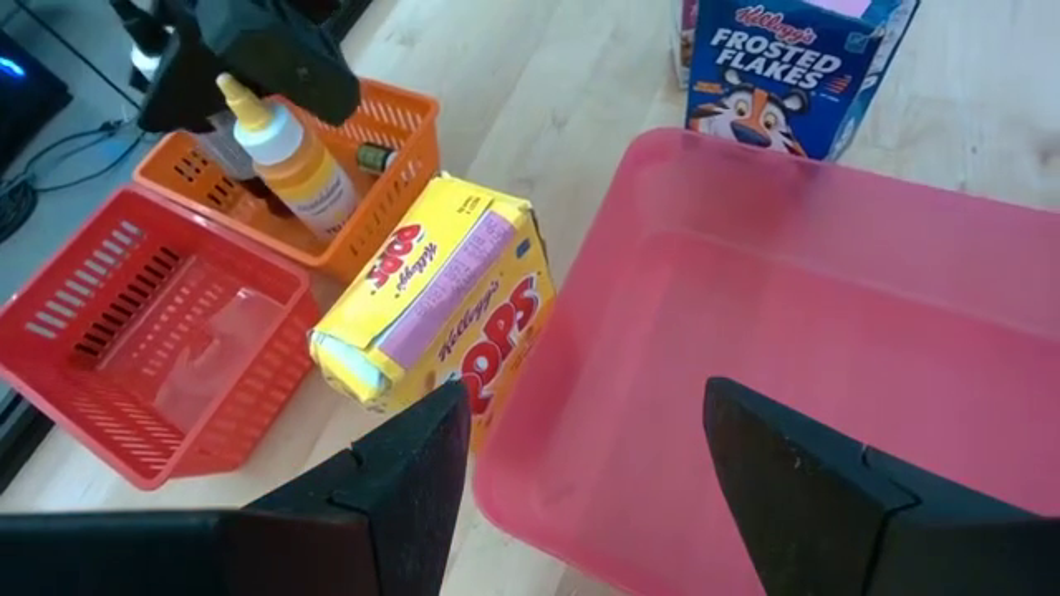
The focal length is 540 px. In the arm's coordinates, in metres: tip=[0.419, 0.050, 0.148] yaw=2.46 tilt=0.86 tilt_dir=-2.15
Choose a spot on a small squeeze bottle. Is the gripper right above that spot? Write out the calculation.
Small squeeze bottle: pixel (295, 164)
Going straight down, the gripper lands at: (601, 506)
Gap right in the picture ≈ -0.127 m
Gap up in the picture ≈ 0.135 m
Picture right, in the arm's axes = (cos(yaw), sin(yaw)) = (cos(2.46), sin(2.46)) = (-0.777, 0.630)
Picture up, in the arm's axes = (-sin(yaw), cos(yaw)) = (-0.630, -0.777)
Move = gap right × picture right + gap up × picture up = -0.127 × (-0.777, 0.630) + 0.135 × (-0.630, -0.777) = (0.014, -0.185) m
New position = tip + move = (0.419, 0.050) + (0.014, -0.185) = (0.433, -0.135) m
Distance to move = √(0.014² + (-0.185)²) = 0.186 m
Lined up (within 0.02 m)? 0.186 ≥ 0.02, so no
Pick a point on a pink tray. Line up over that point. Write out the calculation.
Pink tray: pixel (795, 333)
Going straight down, the gripper lands at: (601, 506)
Gap right in the picture ≈ 0.100 m
Gap up in the picture ≈ 0.076 m
Picture right, in the arm's axes = (cos(yaw), sin(yaw)) = (cos(2.46), sin(2.46)) = (-0.777, 0.630)
Picture up, in the arm's axes = (-sin(yaw), cos(yaw)) = (-0.630, -0.777)
Move = gap right × picture right + gap up × picture up = 0.100 × (-0.777, 0.630) + 0.076 × (-0.630, -0.777) = (-0.126, 0.004) m
New position = tip + move = (0.419, 0.050) + (-0.126, 0.004) = (0.293, 0.054) m
Distance to move = √((-0.126)² + 0.004²) = 0.126 m
Lined up before the move (within 0.02 m)? 0.126 ≥ 0.02, so no
